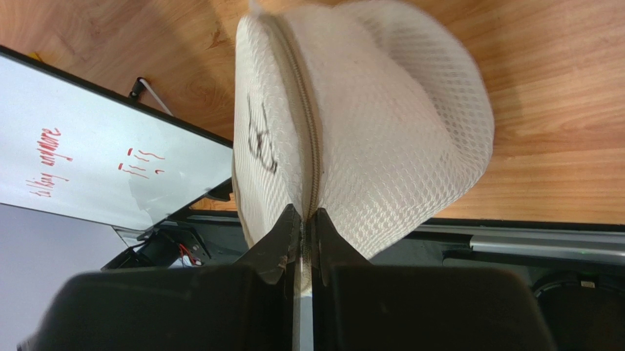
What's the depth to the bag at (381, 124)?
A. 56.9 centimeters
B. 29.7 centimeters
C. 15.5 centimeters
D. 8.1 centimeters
C
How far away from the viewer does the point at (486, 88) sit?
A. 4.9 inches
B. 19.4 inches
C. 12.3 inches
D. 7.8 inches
D
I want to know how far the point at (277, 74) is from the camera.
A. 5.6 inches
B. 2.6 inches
A
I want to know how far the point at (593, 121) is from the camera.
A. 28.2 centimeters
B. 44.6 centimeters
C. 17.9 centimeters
C
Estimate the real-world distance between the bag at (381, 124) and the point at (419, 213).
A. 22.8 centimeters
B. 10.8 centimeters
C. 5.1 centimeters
C
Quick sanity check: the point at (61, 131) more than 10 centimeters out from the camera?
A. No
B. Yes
B
